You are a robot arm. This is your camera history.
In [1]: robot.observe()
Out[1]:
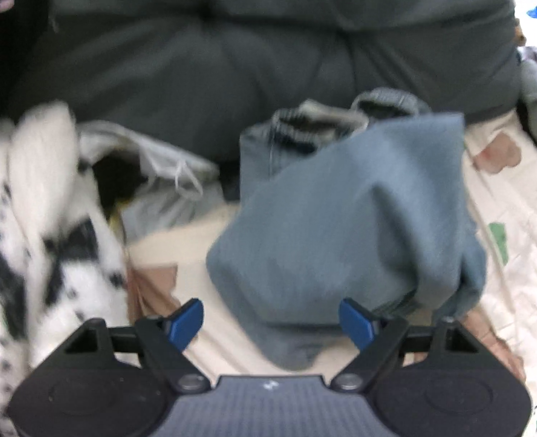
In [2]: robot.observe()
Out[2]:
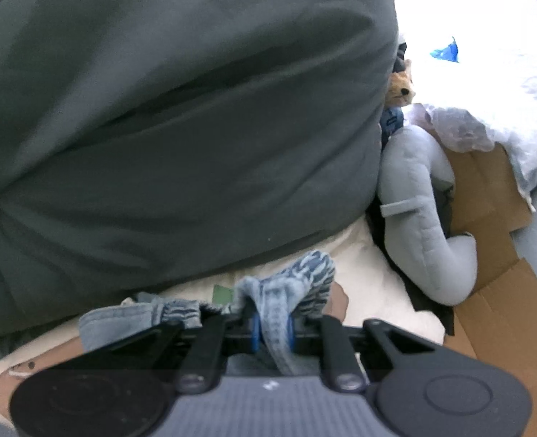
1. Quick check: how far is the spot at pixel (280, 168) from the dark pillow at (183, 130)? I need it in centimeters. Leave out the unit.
9.7
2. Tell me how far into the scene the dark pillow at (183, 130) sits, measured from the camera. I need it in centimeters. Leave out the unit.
18.0
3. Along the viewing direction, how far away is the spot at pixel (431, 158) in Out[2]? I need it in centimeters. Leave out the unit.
34.5
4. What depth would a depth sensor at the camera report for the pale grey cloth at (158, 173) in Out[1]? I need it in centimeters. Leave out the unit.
25.4
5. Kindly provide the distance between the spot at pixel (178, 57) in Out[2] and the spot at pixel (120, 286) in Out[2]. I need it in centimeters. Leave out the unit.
22.3
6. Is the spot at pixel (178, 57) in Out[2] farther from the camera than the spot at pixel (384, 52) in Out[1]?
No.
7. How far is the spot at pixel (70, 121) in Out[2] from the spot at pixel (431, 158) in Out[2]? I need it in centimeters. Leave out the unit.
43.0
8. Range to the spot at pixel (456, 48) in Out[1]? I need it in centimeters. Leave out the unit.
28.1
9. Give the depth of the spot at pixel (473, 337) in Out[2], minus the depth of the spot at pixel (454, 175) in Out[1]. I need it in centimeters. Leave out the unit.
29.6
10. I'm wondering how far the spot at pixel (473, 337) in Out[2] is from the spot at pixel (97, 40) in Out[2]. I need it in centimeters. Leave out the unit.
79.1
